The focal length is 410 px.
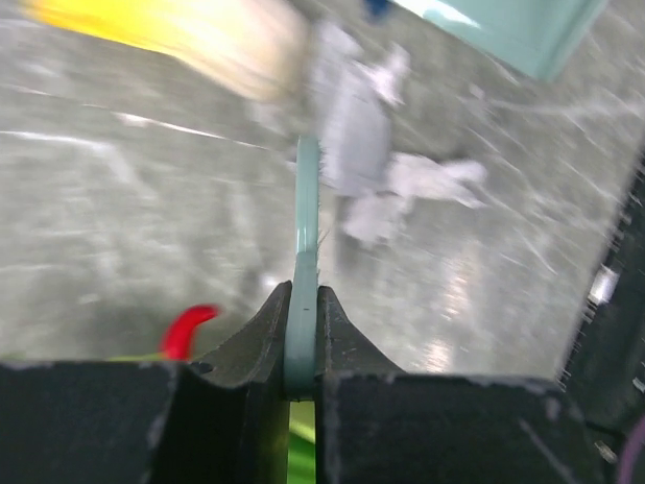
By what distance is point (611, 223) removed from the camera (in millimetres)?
323

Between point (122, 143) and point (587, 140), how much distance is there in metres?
0.395

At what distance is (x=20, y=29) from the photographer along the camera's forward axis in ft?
1.223

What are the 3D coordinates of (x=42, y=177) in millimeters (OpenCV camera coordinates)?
(-267, -61, 388)

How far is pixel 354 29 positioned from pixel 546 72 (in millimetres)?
152

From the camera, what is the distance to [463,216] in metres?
0.338

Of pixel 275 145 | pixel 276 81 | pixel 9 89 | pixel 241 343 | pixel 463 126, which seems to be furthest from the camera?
pixel 9 89

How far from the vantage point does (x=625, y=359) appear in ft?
1.085

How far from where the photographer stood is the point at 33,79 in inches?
14.84

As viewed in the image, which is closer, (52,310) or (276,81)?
(276,81)

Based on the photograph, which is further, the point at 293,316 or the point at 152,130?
the point at 152,130

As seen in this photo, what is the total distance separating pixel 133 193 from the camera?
377 mm

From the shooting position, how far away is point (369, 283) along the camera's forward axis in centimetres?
35.6

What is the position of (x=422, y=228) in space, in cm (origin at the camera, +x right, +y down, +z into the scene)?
(8.4, -1.1, 34.4)

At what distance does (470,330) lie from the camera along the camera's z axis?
34.9 cm

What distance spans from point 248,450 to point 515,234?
12.81 inches

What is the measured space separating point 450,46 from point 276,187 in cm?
18.2

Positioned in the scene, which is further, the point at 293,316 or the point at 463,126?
the point at 463,126

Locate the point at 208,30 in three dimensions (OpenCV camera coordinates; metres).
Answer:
(-0.078, -0.144, 0.278)

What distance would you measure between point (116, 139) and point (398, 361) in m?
0.325

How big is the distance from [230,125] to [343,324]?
0.295 metres

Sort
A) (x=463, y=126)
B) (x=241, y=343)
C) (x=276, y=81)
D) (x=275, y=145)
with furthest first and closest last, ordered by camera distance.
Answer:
(x=275, y=145), (x=463, y=126), (x=276, y=81), (x=241, y=343)

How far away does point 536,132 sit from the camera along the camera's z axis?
1.058 ft
